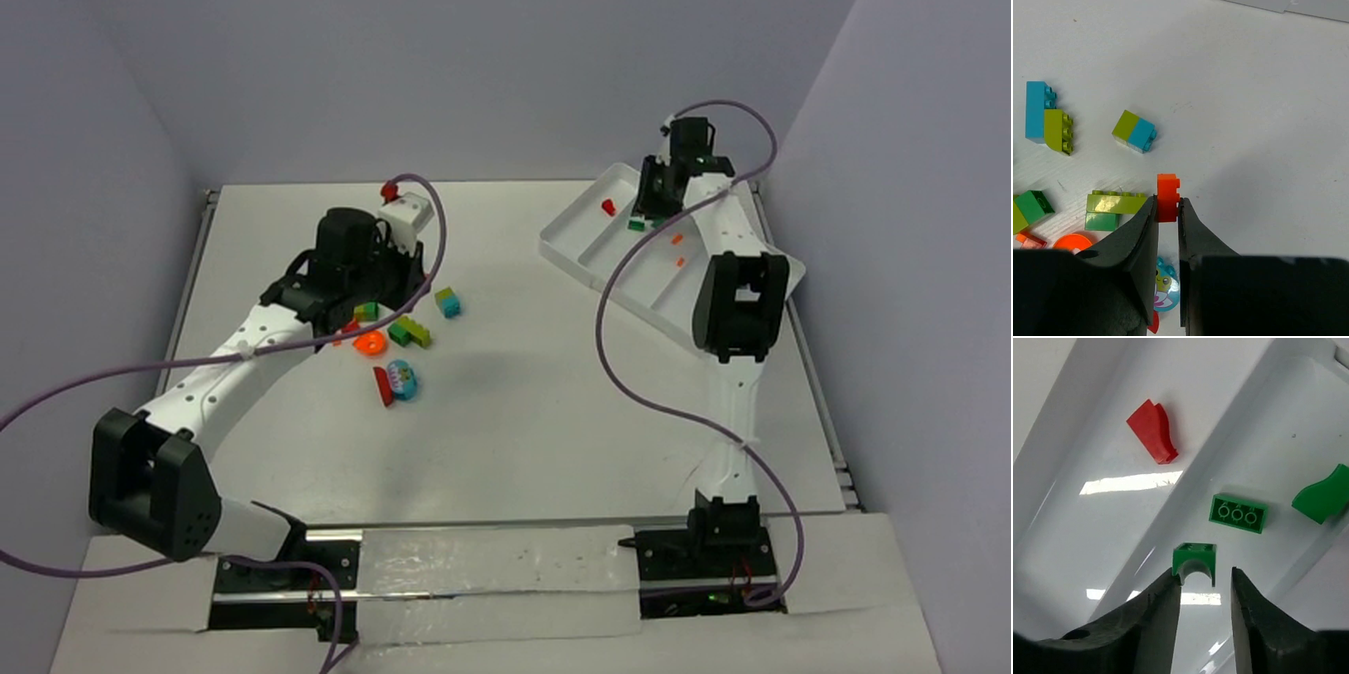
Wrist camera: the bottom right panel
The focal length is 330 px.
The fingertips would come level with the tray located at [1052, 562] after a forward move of 5.7 cm.
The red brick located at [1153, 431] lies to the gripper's left.
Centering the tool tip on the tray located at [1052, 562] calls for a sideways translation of 11.7 cm to the left.
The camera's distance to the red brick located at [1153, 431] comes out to 18.6 cm.
